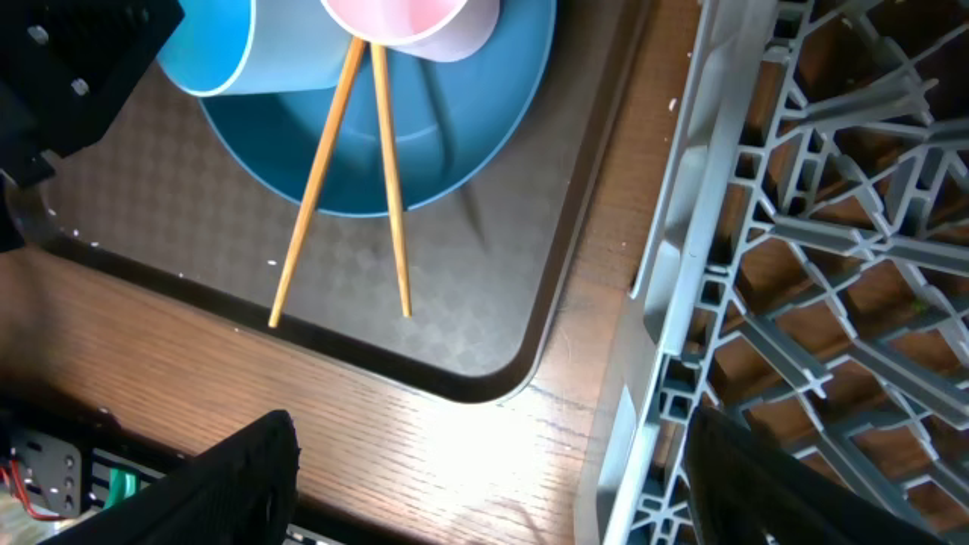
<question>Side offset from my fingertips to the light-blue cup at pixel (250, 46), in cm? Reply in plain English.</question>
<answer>The horizontal offset in the image from the tool tip to the light-blue cup at pixel (250, 46) is 9.6 cm to the left.</answer>
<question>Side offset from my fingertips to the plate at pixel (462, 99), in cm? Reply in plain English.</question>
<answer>The horizontal offset in the image from the tool tip to the plate at pixel (462, 99) is 1.2 cm to the left.</answer>
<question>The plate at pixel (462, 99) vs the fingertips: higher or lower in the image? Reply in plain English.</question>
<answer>The plate at pixel (462, 99) is higher in the image.</answer>
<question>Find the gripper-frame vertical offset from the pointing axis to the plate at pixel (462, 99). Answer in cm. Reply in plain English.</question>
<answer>In the gripper's frame, the vertical correction needed to align with the plate at pixel (462, 99) is 4.4 cm up.</answer>
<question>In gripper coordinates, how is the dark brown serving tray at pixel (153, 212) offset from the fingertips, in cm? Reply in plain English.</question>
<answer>The fingertips will meet the dark brown serving tray at pixel (153, 212) after a gripper-frame move of 23.4 cm to the left, 3.5 cm down and 25.8 cm forward.</answer>
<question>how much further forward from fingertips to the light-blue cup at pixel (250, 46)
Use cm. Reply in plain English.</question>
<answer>The approach-axis offset between the TCP and the light-blue cup at pixel (250, 46) is 15.0 cm.</answer>
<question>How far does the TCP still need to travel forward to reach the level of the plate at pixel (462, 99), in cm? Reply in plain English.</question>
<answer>Moving straight along its axis, the tool tip reaches the level of the plate at pixel (462, 99) after 22.3 cm.</answer>
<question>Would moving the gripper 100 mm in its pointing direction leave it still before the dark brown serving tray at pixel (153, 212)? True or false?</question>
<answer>True.</answer>
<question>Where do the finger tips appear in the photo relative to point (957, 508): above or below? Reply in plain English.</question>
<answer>In the photo, the finger tips are above point (957, 508).</answer>
